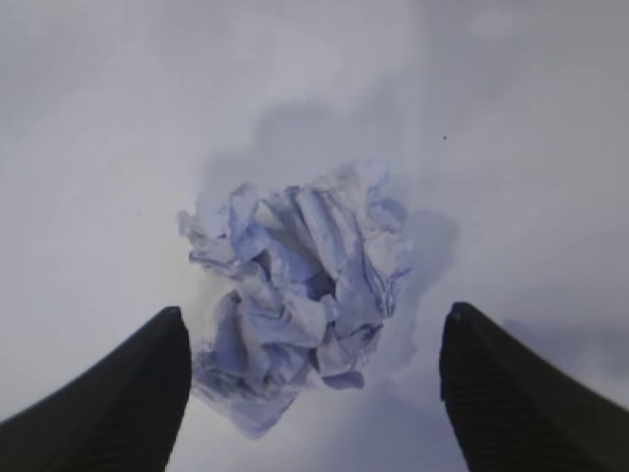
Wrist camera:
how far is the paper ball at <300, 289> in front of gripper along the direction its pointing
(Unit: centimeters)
0.5 cm

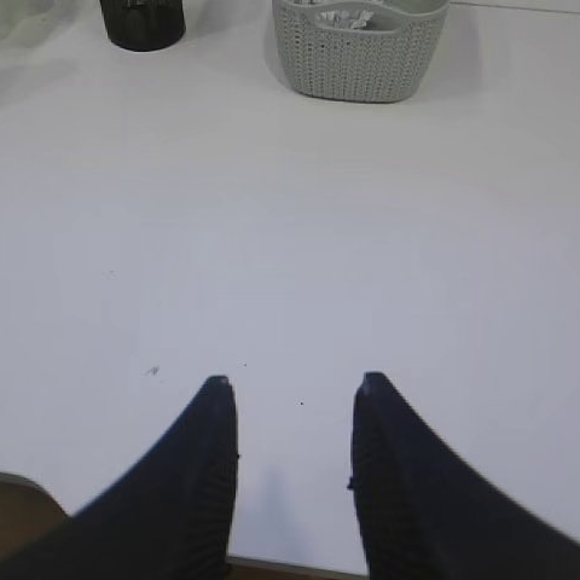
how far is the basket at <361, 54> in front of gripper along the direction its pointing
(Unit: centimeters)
42.3 cm

